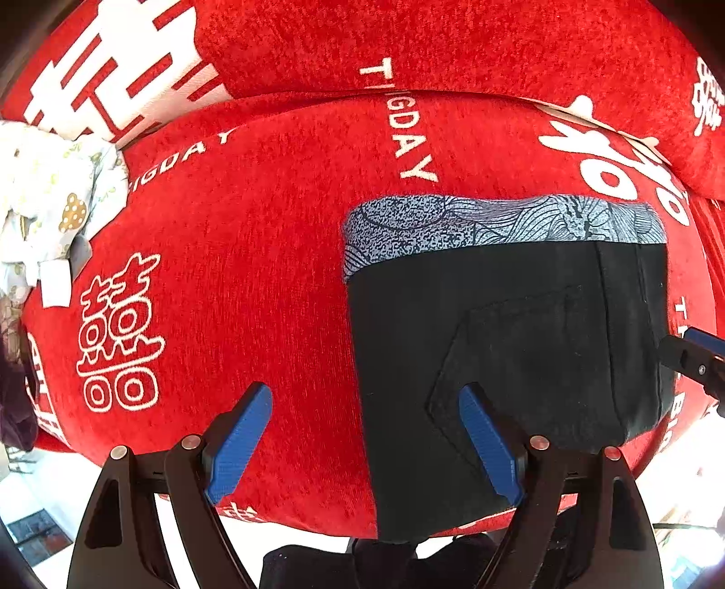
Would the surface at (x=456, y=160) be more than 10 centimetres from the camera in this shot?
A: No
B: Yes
B
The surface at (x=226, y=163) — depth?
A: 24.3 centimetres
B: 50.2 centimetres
A
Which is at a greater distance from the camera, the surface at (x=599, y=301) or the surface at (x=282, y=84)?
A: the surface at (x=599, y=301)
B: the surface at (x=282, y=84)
B
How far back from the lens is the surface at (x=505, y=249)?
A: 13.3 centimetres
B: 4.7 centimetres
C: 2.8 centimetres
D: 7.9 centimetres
A
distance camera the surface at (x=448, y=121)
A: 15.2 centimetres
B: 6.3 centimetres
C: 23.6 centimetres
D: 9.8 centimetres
C
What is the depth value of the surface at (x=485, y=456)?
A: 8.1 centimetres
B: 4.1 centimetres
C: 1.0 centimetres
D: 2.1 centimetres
A
